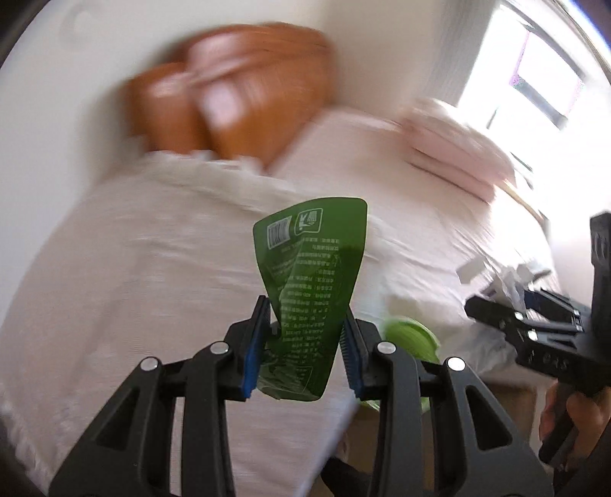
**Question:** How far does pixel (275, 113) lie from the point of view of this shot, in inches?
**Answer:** Its depth is about 30.0 inches.

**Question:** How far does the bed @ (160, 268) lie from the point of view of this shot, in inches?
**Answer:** Its depth is about 10.9 inches.

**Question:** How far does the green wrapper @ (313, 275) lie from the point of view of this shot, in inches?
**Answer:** Its depth is about 3.8 inches.

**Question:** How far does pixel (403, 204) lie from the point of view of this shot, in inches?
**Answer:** Its depth is about 35.9 inches.

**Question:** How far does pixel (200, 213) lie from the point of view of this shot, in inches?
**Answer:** Its depth is about 13.3 inches.

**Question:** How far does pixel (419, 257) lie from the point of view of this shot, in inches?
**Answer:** Its depth is about 29.6 inches.

